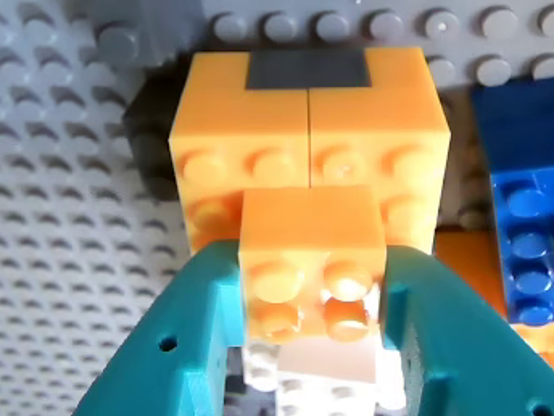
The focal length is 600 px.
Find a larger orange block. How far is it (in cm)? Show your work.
Position in the image: (237, 137)
Endpoints: (171, 152), (308, 152)
Apparent span = 308 − 171 = 137 px
Actual span ≈ 1.7 cm
Depth = focal length × actual span ÷ apparent span = 600 × 1.7 ÷ 137 = 7.4 cm
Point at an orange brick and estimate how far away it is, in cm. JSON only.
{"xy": [313, 245], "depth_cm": 6.9}
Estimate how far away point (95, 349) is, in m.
0.159
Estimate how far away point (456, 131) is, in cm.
9.7
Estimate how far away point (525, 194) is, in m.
0.073
